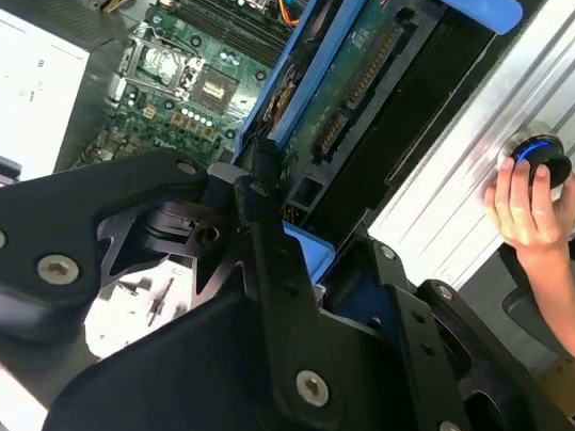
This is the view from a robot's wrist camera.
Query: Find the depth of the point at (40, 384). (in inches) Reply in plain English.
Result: The point at (40, 384) has a depth from the camera of 2.3 in.
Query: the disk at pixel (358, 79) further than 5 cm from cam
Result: Yes
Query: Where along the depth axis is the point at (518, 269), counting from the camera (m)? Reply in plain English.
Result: The point at (518, 269) sits 0.883 m from the camera.
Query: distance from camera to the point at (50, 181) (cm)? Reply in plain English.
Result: The point at (50, 181) sits 8.0 cm from the camera.
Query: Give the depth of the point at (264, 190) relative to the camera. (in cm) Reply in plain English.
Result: The point at (264, 190) lies at roughly 11.5 cm from the camera.
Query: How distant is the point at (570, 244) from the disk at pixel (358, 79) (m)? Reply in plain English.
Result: A straight line from the disk at pixel (358, 79) to the point at (570, 244) would be 0.988 m long.
